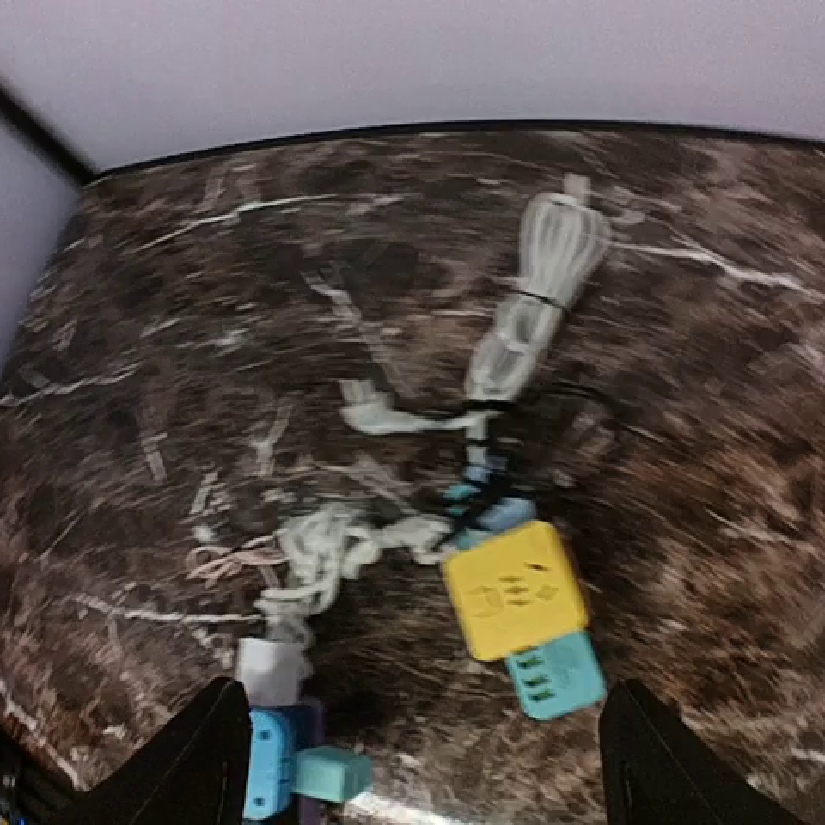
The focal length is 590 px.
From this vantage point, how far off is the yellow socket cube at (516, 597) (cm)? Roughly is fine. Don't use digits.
twenty-nine centimetres
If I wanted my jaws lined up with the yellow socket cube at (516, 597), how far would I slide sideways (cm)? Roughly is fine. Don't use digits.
four centimetres to the right
